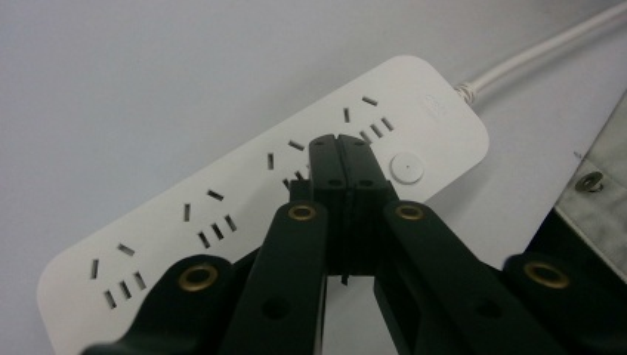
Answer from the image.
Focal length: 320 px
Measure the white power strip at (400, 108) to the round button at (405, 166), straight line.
Approx. 3.0 centimeters.
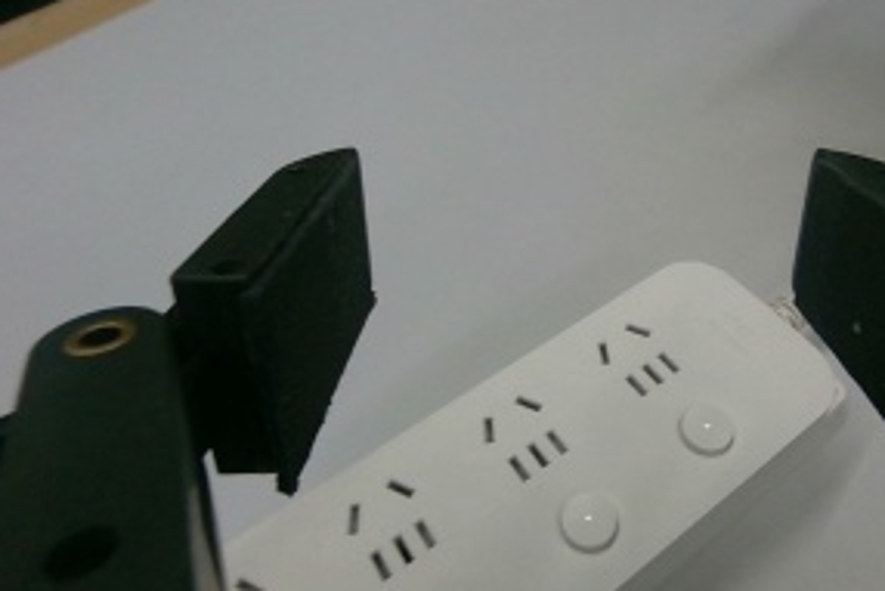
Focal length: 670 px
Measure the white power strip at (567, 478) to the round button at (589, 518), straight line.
Approx. 1.2 centimeters.
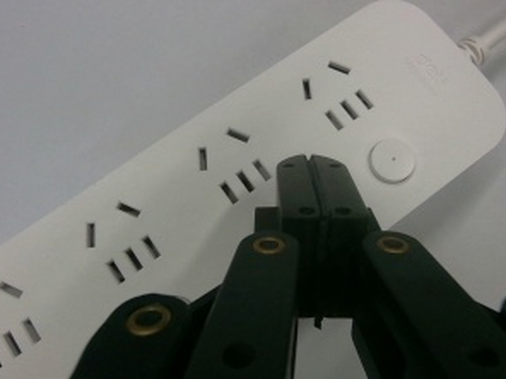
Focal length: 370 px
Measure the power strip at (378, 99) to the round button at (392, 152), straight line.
Approx. 1.9 centimeters.
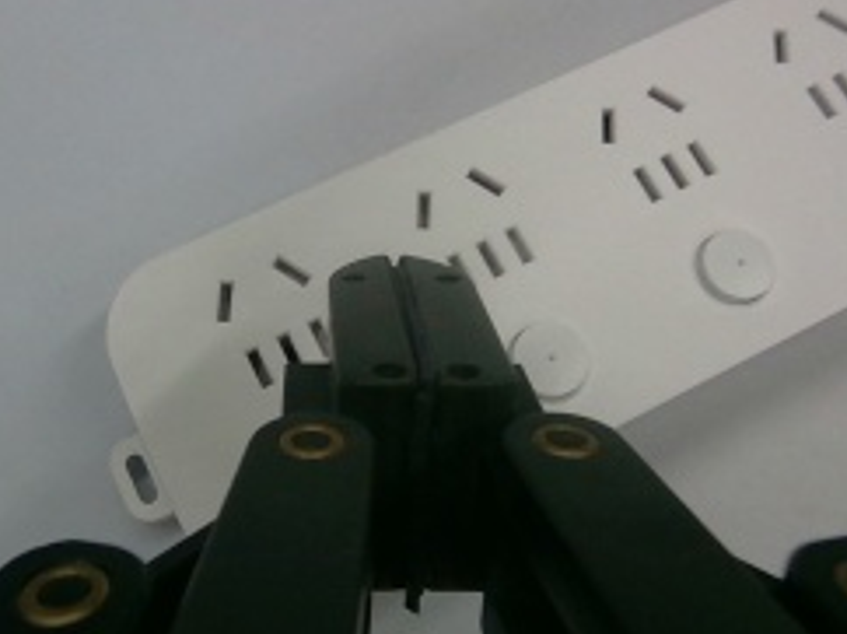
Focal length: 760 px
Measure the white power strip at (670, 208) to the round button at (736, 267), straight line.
Approx. 1.7 centimeters.
